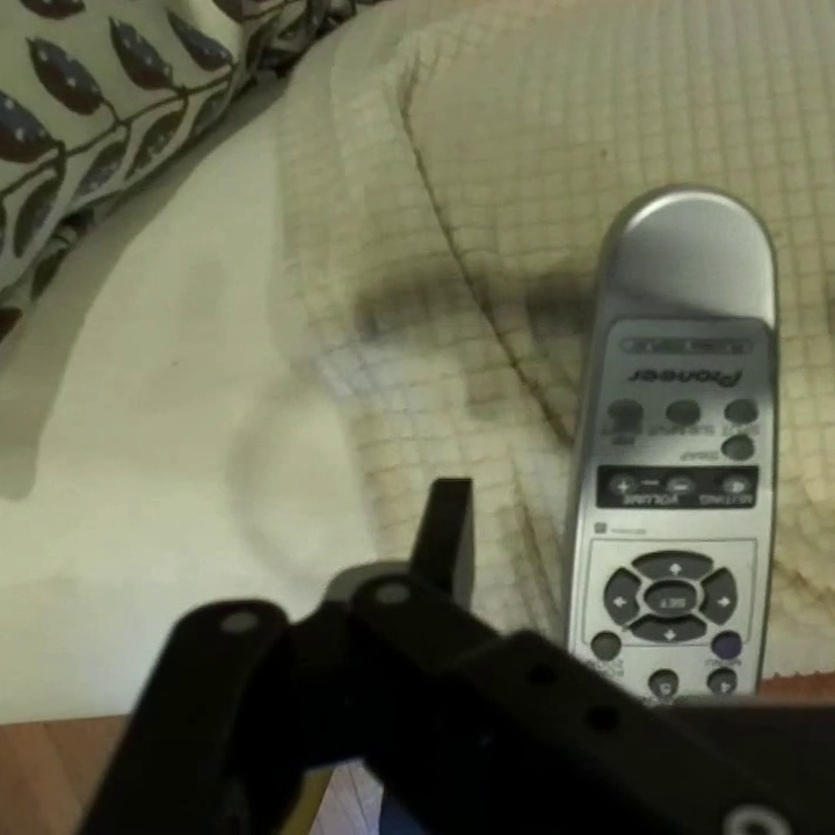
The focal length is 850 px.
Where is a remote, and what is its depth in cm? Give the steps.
Position in the image: (667, 549)
Edges: (576, 436), (775, 452)
Apparent size = sqrt((775 - 576)^2 + (452 - 436)^2) = 200 px
True size ≈ 4.3 cm
Depth = focal length * true size / apparent size = 850 * 4.3 / 200 = 18.3 cm
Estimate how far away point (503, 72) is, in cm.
23.2
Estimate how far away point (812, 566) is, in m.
0.209
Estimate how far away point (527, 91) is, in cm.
22.5
